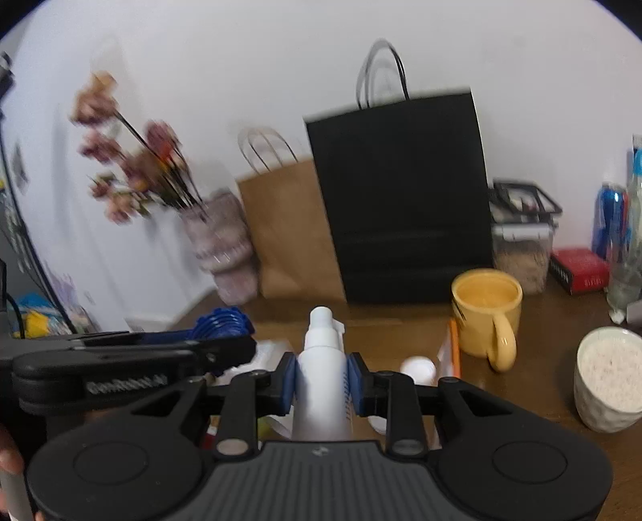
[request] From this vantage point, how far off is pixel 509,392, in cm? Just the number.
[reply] 28.3
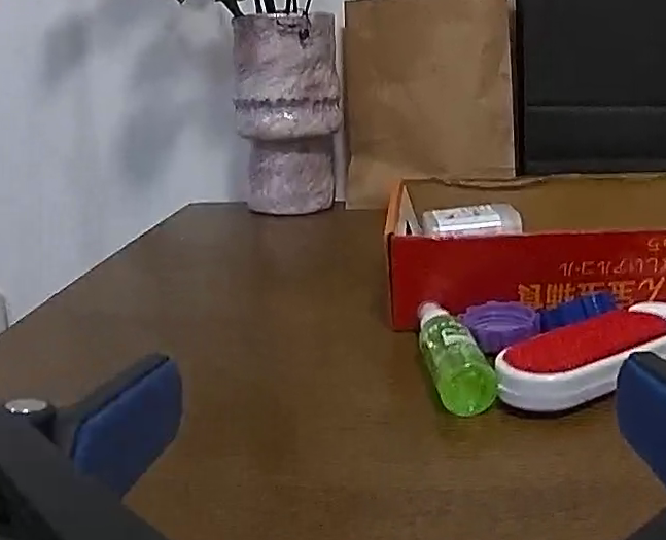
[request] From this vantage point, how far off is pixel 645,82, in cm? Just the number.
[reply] 81.7
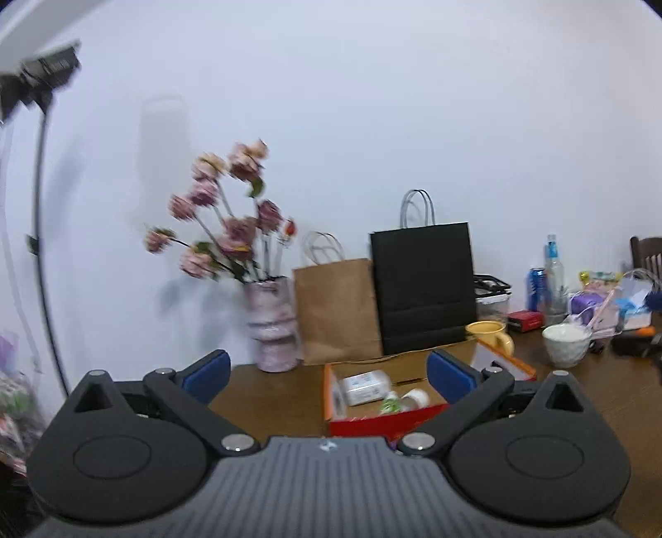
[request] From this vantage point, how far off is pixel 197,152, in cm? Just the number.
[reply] 84.3
